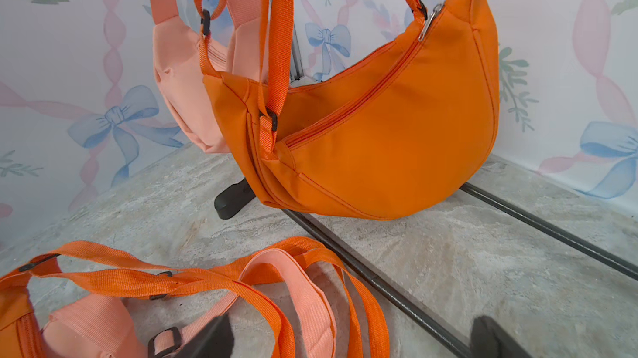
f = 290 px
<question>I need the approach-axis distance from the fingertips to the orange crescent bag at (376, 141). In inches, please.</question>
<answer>9.8 in</answer>
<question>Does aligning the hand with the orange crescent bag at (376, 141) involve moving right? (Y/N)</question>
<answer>Y</answer>
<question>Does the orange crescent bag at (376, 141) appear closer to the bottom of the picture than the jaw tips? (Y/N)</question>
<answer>N</answer>
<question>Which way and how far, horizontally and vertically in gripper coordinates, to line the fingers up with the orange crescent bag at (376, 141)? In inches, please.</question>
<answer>right by 0.8 in, down by 1.5 in</answer>
